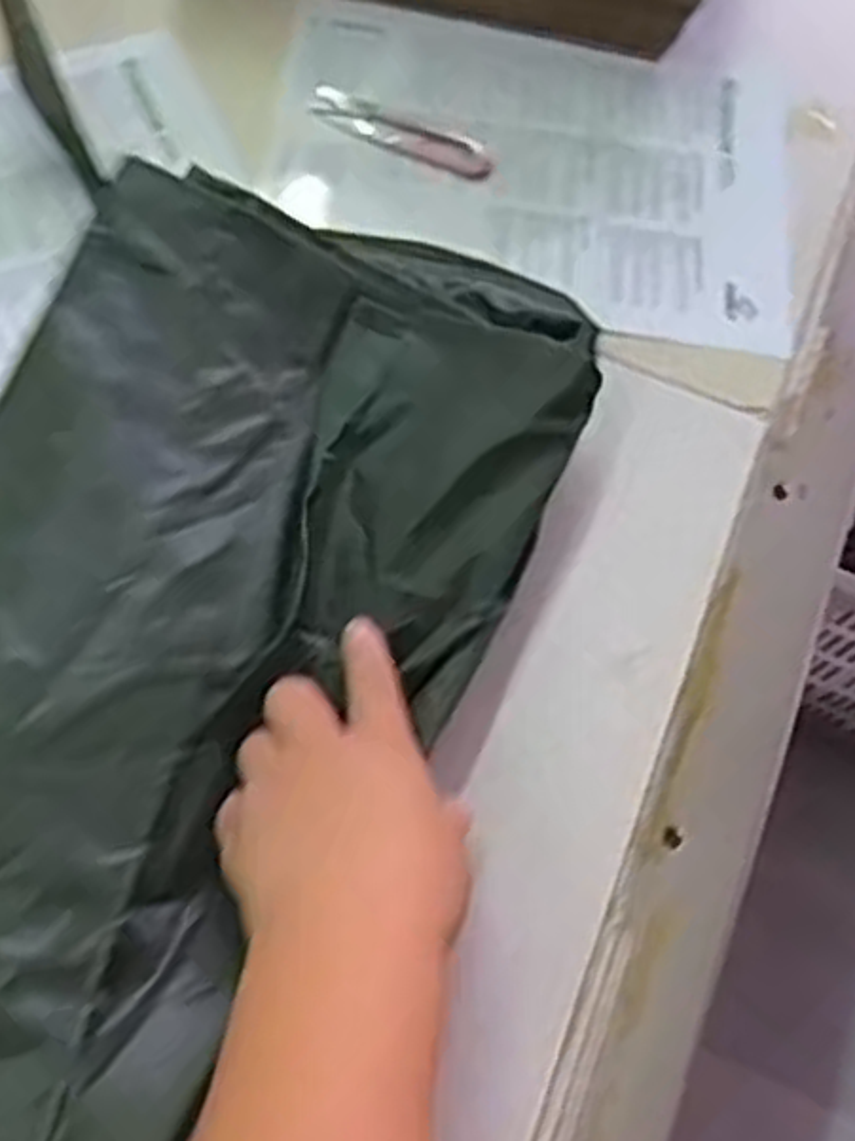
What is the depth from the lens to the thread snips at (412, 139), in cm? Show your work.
Edge pixels: (309, 101), (494, 169)
True size across the line of sight ≈ 10.8 cm
Size in the image = √((494 - 309)² + (169 - 101)²) = 197 px
Focal length ≈ 1190 px
Depth = focal length × true size / size in the image = 1190 × 10.8 / 197 = 65.2 cm
